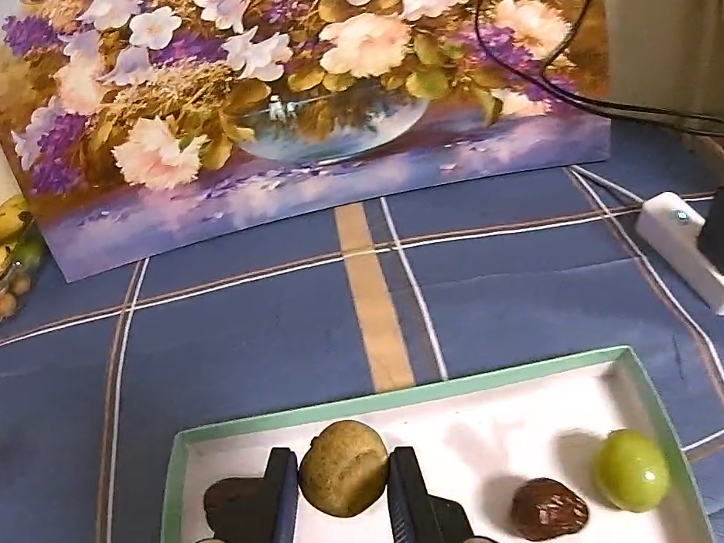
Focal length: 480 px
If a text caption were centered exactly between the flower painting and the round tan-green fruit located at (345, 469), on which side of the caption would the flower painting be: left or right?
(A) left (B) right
A
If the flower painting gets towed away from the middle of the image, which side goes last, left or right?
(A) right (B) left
A
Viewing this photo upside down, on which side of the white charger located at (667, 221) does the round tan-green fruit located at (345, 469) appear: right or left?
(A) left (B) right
B
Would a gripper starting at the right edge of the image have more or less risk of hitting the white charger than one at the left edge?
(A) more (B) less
A
